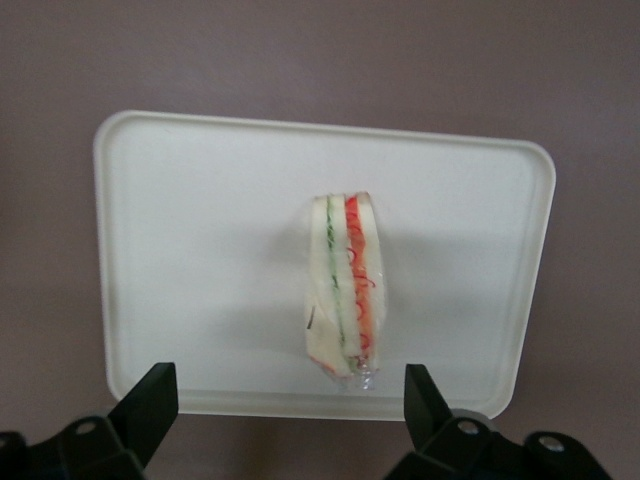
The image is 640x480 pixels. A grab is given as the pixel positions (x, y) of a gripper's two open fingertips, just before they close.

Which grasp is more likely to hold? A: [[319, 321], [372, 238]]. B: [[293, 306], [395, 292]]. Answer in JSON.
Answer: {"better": "B", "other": "finger_hits_object"}

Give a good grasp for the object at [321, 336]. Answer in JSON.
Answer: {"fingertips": [[294, 281], [395, 280]]}

